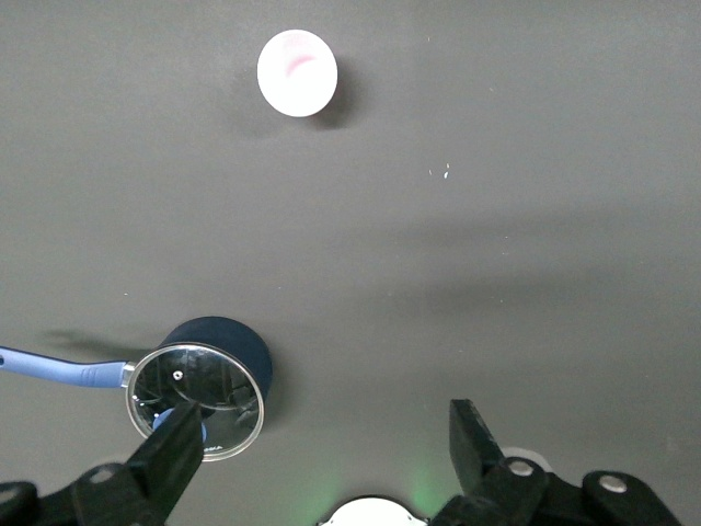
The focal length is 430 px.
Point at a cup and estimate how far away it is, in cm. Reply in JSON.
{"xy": [296, 73], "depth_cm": 47.3}
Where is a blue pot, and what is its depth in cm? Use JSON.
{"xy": [207, 372], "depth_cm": 52.9}
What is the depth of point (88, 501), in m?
0.095
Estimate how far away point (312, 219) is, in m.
0.531
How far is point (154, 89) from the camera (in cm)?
48.6
